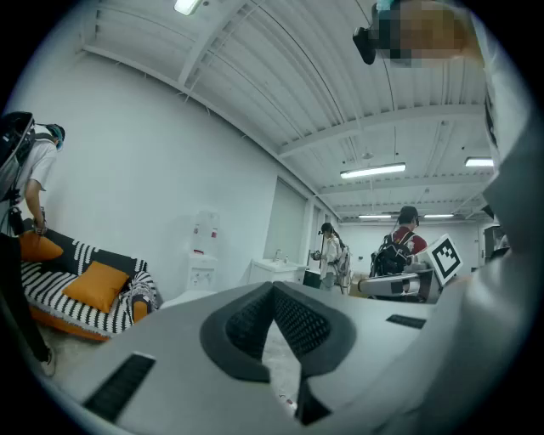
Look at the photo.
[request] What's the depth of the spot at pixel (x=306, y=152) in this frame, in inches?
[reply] 85.7 in or so.
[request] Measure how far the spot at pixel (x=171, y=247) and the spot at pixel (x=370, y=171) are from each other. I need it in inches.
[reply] Around 114.5 in.
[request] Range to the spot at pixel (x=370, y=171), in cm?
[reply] I'd estimate 169.5 cm.
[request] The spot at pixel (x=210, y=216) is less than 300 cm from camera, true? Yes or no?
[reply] Yes
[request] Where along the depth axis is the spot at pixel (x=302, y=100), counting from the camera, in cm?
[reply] Somewhere near 123.8 cm.
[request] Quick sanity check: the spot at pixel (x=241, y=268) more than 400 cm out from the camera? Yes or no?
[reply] No
